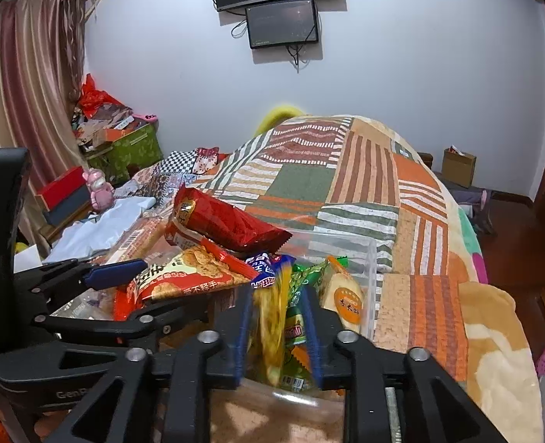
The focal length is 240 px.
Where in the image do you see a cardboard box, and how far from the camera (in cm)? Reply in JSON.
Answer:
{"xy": [458, 167], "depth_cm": 99.5}

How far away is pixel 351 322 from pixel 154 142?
1.842 m

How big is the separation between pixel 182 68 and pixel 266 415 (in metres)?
1.774

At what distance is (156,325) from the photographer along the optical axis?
0.100m

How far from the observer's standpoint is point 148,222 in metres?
0.229

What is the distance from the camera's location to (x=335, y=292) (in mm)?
168

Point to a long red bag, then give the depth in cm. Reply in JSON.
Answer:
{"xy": [223, 225], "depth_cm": 21.4}

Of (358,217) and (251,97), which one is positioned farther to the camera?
(251,97)

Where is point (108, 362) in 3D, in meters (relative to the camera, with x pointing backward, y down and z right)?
(-0.065, 0.054, -0.065)

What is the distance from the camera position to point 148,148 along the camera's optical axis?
1524 mm

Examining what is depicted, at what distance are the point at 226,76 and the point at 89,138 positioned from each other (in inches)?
41.46

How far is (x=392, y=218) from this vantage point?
1.070 feet

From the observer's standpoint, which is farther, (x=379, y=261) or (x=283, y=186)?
(x=283, y=186)

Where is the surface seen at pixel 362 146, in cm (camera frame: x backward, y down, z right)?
(-50.3, -17.2, 20.4)

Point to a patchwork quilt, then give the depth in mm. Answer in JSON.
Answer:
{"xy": [359, 186], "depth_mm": 401}

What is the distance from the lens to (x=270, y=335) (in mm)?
131

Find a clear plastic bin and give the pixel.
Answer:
(343, 244)

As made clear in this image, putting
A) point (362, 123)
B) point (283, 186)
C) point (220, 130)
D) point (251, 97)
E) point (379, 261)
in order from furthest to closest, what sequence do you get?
point (220, 130)
point (251, 97)
point (362, 123)
point (283, 186)
point (379, 261)

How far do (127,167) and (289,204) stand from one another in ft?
3.723

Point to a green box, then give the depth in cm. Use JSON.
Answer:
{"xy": [127, 151], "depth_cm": 131.3}

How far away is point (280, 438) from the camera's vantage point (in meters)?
0.124

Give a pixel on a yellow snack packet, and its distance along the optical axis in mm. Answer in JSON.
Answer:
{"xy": [272, 325], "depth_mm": 135}

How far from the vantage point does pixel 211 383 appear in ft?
0.203
